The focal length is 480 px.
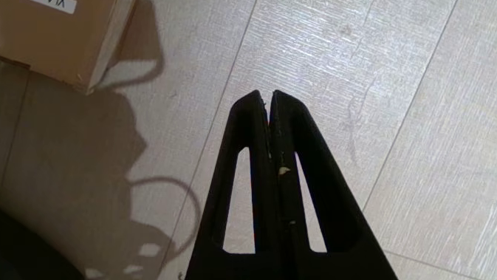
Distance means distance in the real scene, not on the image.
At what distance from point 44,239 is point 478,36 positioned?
20.45 inches

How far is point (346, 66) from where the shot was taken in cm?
49.6

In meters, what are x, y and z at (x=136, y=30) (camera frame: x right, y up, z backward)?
(-0.114, 0.111, -0.473)

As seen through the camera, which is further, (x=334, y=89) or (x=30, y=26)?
(x=334, y=89)

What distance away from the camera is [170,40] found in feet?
1.568

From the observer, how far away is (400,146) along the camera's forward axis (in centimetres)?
52.7

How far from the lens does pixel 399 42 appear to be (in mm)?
492

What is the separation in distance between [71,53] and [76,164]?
21.2 centimetres

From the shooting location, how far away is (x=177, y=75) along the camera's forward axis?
0.489 meters

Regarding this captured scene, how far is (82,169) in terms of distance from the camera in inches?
20.24

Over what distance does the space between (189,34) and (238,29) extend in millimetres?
50

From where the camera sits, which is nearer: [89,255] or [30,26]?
[30,26]

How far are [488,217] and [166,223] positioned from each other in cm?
37.0

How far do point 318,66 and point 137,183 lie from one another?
23.3 centimetres

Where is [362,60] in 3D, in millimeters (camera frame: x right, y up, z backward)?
(118, 82, -495)

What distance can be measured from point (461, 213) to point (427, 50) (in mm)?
196

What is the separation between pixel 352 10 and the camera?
479mm

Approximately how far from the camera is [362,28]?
485mm

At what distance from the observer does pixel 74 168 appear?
51.3cm

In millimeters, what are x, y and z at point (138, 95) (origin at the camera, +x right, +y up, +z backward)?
(-116, 47, -492)
